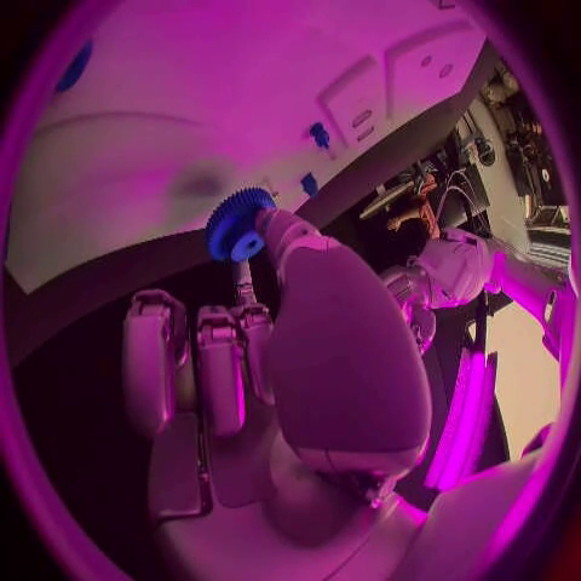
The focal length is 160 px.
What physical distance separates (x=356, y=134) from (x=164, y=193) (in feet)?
0.68

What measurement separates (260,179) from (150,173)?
4.50 inches

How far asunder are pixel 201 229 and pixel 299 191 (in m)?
0.16

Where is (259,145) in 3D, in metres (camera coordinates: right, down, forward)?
(-0.023, -0.100, 0.119)

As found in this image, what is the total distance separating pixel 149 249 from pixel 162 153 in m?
0.11

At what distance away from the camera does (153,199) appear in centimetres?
9.4

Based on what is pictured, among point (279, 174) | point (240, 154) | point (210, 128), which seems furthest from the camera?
point (279, 174)

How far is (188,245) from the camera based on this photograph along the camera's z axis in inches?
7.51

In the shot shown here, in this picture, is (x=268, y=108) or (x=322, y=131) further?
(x=322, y=131)

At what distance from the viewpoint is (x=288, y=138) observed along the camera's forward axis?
12.8 cm

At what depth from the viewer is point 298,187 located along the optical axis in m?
0.23

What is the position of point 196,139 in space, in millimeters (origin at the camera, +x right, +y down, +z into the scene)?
(-58, -79, 80)

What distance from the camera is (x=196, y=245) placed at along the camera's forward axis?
0.21 m

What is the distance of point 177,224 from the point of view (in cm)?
14.2

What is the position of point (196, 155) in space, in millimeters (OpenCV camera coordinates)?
(-63, -77, 91)

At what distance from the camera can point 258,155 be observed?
0.424 feet

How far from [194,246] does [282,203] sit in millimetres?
148

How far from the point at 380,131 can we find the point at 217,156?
222mm

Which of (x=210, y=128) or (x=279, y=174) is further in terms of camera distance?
(x=279, y=174)

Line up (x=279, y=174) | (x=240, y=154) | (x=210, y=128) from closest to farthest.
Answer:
(x=210, y=128), (x=240, y=154), (x=279, y=174)

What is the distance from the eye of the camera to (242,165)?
13.0cm

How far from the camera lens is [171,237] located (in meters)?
0.15

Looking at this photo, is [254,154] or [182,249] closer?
[254,154]
